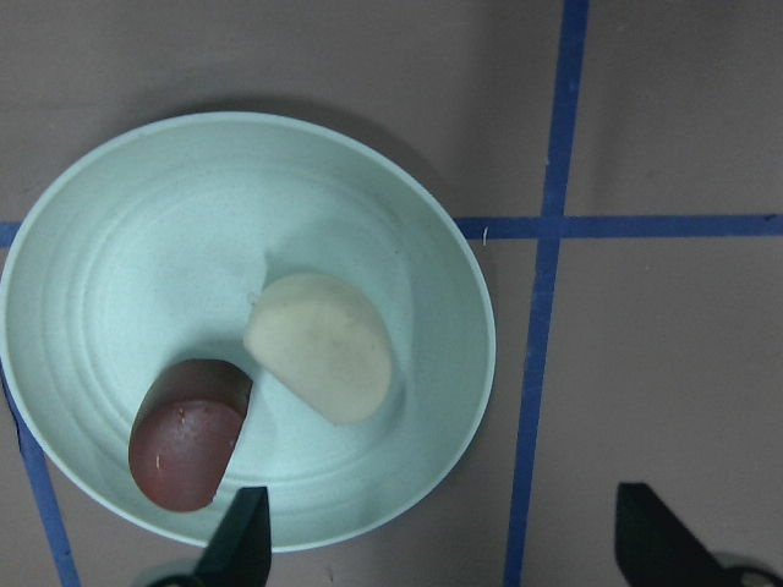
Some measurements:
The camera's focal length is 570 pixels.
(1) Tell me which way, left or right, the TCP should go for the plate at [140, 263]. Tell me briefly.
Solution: Left, as far as I can tell.
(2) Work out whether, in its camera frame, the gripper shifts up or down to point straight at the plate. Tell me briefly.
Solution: Looks like up.
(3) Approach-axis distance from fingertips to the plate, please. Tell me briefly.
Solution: Approximately 81 mm.
